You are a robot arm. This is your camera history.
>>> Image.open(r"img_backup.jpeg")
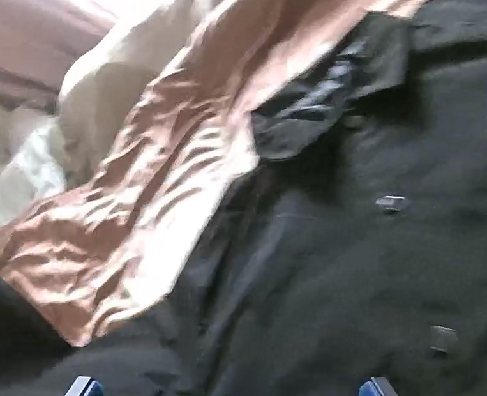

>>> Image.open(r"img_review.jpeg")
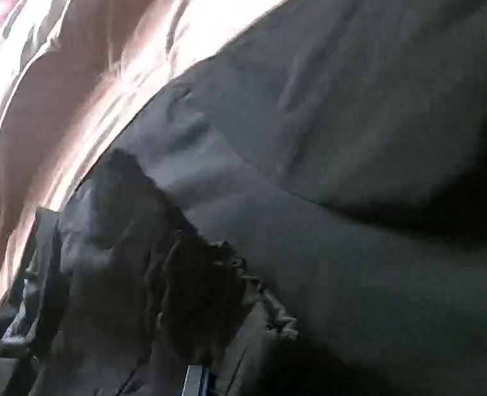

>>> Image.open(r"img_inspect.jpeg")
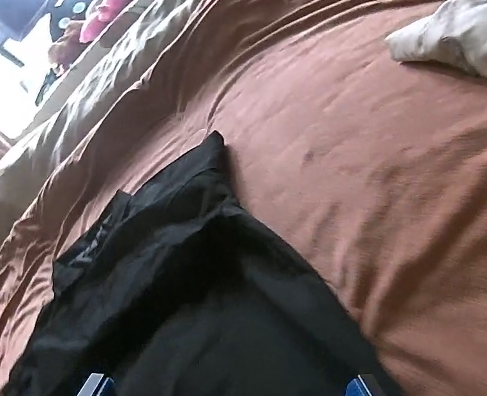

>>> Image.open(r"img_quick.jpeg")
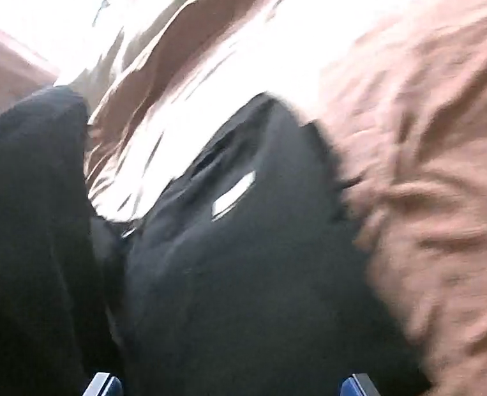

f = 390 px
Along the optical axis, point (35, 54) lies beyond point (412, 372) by 4.4 ft.
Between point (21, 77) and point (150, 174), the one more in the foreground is point (150, 174).
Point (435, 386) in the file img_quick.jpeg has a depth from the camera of 0.5 ft.
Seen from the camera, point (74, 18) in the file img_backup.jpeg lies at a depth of 4.2 ft.
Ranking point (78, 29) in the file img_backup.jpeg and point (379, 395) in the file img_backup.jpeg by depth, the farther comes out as point (78, 29) in the file img_backup.jpeg.
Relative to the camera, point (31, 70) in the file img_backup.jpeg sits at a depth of 4.4 ft.
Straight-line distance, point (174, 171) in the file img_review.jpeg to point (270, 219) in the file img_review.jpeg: 0.3 ft.
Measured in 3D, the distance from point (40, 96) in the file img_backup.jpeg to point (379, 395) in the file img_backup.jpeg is 5.3 ft.
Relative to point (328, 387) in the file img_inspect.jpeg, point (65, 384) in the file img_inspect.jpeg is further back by 0.5 ft.
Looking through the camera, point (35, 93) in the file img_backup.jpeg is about 4.6 ft away.
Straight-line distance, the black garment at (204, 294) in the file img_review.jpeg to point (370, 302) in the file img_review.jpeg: 0.2 ft.
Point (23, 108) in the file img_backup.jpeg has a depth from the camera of 4.7 ft.
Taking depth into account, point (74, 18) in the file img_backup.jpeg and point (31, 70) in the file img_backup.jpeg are 0.9 ft apart.
